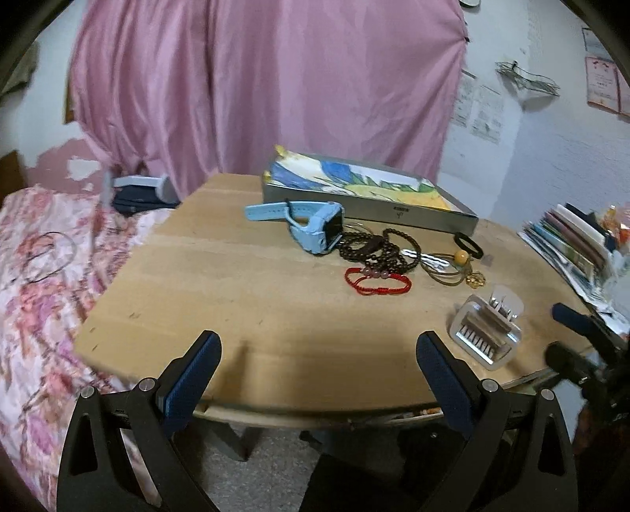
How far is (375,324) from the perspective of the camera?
17.6 centimetres

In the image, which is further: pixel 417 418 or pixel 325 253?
pixel 325 253

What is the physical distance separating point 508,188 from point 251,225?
1.337m

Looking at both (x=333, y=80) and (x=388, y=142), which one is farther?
(x=388, y=142)

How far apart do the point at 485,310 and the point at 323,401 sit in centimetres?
13.3

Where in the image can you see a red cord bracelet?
(378, 281)

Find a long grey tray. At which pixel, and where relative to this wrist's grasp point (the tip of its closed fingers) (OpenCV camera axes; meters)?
[370, 207], offset (0.071, -0.111, 0.175)

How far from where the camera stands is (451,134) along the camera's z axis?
33.70 inches

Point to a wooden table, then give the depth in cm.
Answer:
(221, 292), 17.8 cm

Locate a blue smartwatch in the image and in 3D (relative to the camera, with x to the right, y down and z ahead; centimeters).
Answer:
(315, 227), at (-0.1, -3.4, 21.3)

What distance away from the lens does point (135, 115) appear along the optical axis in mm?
668

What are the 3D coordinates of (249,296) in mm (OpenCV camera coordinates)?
(-51, 23, 180)

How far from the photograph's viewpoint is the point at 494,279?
0.260 m

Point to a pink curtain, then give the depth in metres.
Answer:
(268, 87), 0.715 metres

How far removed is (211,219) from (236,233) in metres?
0.048

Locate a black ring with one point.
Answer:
(467,245)

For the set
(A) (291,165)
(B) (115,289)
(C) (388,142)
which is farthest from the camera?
(C) (388,142)

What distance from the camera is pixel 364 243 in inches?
10.61

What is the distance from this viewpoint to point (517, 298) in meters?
0.149

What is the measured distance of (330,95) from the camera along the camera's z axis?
0.732 metres

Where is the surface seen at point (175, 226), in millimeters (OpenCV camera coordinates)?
(-162, -45, 243)

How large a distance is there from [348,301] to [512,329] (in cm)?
13.6

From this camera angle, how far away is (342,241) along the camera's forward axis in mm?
260
